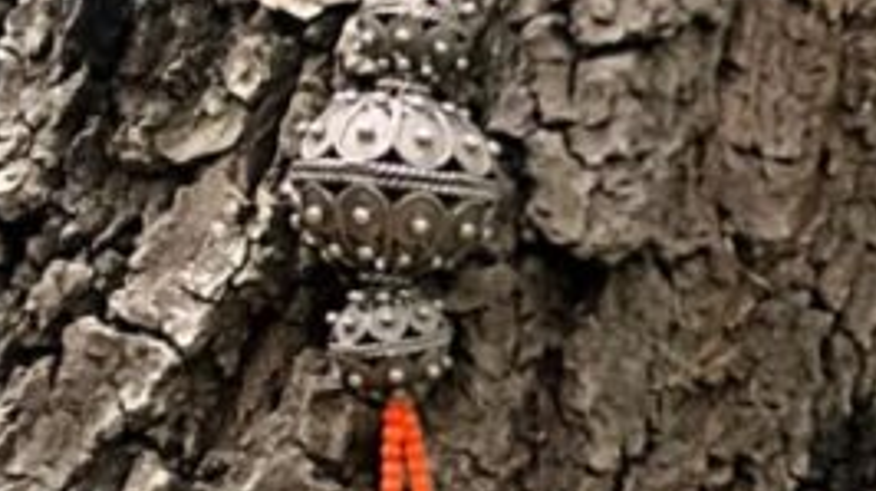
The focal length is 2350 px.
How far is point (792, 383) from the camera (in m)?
0.40
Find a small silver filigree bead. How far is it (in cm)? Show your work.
Position in the image: (396, 182)
Endpoints: (294, 159), (502, 212)
Span in pixels = √((502 − 294)² + (212 − 159)²) = 215 px
Actual span ≈ 3.4 cm
Distance = focal length × actual span / span in pixels = 2350 × 3.4 / 215 = 37.2 cm
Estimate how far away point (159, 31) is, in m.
0.39
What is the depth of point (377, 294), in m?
0.37
